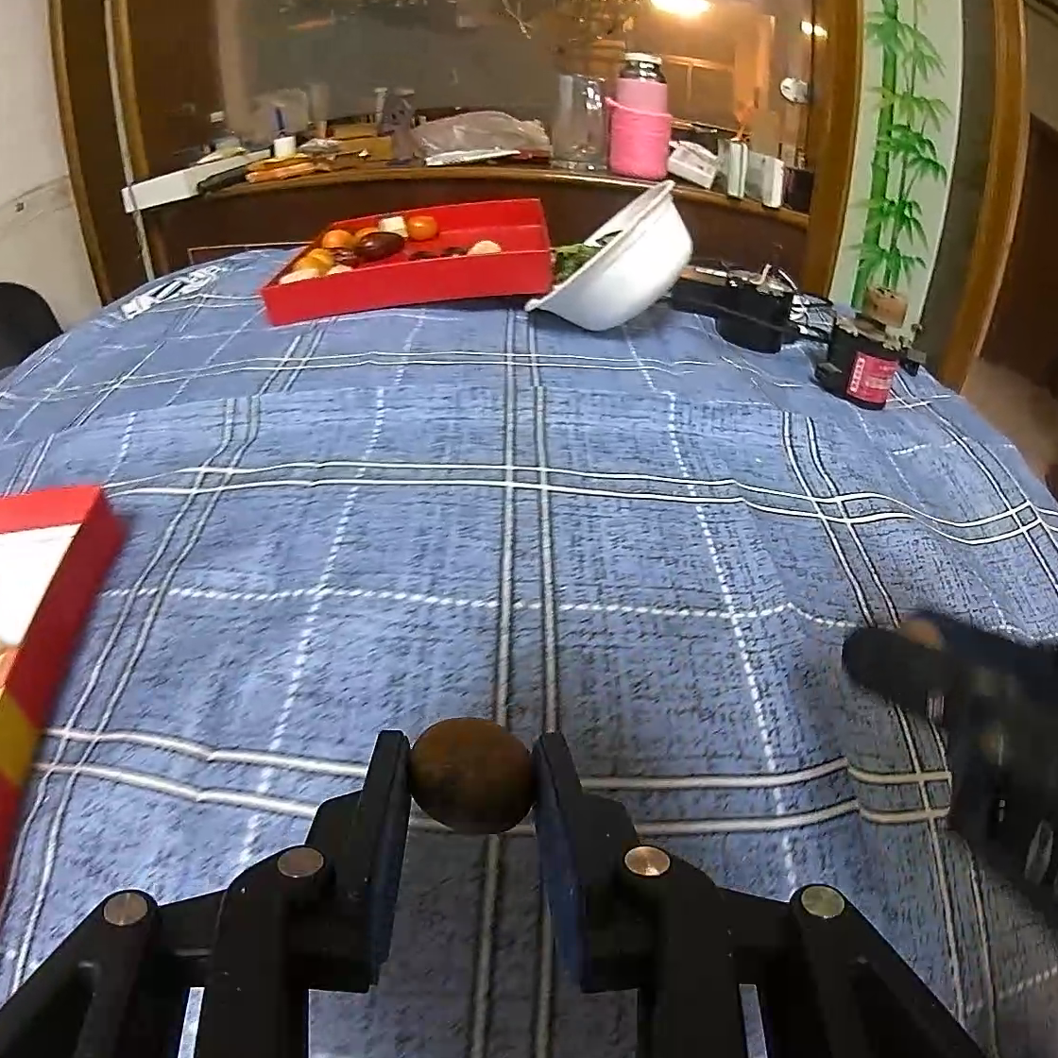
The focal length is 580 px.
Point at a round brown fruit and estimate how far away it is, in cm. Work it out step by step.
Pixel: (468, 770)
Edge pixels: (471, 718), (471, 833)
Size in the image = 833 − 718 = 115 px
Physical size ≈ 2.3 cm
Distance = focal length × physical size ÷ size in the image = 580 × 2.3 ÷ 115 = 11.6 cm
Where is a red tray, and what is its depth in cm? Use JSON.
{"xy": [515, 220], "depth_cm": 53.2}
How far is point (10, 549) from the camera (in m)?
0.239
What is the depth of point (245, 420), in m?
0.304
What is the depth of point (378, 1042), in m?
0.113
